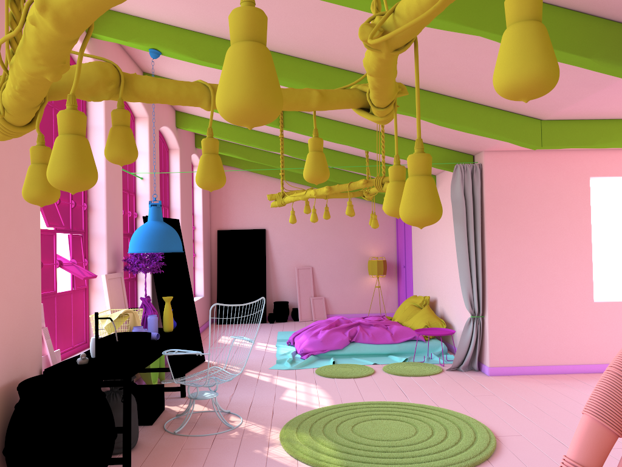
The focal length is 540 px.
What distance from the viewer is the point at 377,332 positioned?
8.58 meters

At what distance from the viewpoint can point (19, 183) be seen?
390cm

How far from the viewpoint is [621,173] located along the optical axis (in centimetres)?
711

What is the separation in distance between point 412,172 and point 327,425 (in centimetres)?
419

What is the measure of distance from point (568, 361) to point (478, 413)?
2.31 meters

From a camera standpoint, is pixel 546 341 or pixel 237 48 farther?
pixel 546 341

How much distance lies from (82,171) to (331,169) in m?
10.2

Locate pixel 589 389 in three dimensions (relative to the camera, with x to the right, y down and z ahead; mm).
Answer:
(3233, 1736, 6253)

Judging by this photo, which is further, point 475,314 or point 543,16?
point 475,314

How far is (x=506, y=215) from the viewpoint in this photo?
7.05 meters

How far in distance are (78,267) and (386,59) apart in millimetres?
4686

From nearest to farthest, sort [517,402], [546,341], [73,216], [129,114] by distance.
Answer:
[129,114] → [73,216] → [517,402] → [546,341]

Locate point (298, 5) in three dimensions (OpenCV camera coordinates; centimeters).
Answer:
(-10, -181, 417)

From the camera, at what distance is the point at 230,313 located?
12504mm

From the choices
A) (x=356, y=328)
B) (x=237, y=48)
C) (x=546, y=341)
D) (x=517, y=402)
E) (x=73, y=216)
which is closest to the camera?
(x=237, y=48)

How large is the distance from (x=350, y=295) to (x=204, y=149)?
11.4m

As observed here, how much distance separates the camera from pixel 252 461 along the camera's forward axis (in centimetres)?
434

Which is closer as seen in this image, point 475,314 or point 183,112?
point 475,314

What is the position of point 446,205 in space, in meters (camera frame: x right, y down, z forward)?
(2.21, -0.56, 8.81)

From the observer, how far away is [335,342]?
8373mm

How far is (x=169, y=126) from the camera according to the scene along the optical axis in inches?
346

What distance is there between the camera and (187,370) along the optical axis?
7.54m

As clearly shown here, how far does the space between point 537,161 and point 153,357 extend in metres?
5.34
